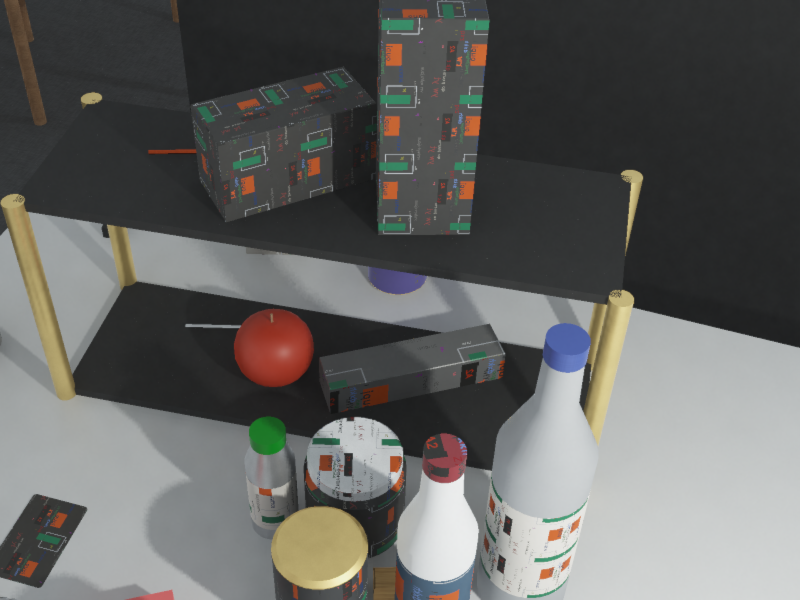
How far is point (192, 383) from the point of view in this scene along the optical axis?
1067 millimetres

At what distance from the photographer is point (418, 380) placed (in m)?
1.047

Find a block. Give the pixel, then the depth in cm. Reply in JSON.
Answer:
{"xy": [384, 583], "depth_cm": 89.5}

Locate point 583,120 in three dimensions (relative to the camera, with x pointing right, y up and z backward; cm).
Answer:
(24.7, 24.1, -144.2)

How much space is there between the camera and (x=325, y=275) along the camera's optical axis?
47.31 inches

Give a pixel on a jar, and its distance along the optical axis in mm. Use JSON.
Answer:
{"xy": [359, 476], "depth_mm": 878}

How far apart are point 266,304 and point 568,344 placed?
0.509 metres

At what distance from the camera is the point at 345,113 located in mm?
872

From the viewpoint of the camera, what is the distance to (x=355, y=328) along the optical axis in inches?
44.45

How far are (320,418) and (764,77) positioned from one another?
2.331 ft

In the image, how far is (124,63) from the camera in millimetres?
2644

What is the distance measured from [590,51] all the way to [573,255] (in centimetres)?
58.6

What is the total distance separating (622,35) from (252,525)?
77.5cm

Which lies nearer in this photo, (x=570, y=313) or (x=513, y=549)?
(x=513, y=549)

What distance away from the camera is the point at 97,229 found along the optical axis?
1.248 metres

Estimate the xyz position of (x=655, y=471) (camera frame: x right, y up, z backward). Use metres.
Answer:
(0.242, -0.162, -1.015)

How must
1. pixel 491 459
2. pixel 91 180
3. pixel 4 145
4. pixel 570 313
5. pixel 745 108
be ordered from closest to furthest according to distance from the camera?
1. pixel 91 180
2. pixel 491 459
3. pixel 570 313
4. pixel 745 108
5. pixel 4 145

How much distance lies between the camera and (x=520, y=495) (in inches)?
30.84

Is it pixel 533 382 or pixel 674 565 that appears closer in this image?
pixel 674 565
